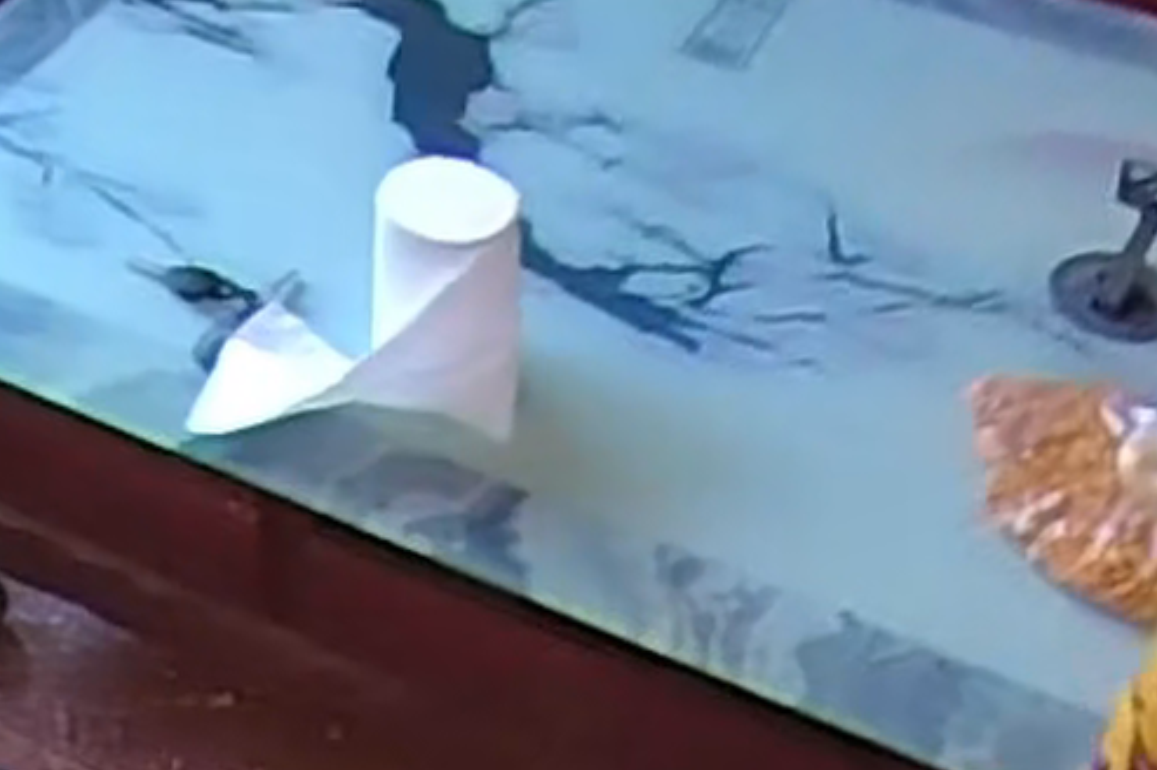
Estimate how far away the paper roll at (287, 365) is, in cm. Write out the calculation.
Opposite edges: (192, 404), (517, 402)
True size ≈ 20.1 cm
Size in the image = √((517 − 192)² + (404 − 402)²) = 325 px
Focal length ≈ 1860 px
Depth = focal length × true size / size in the image = 1860 × 20.1 / 325 = 115.0 cm
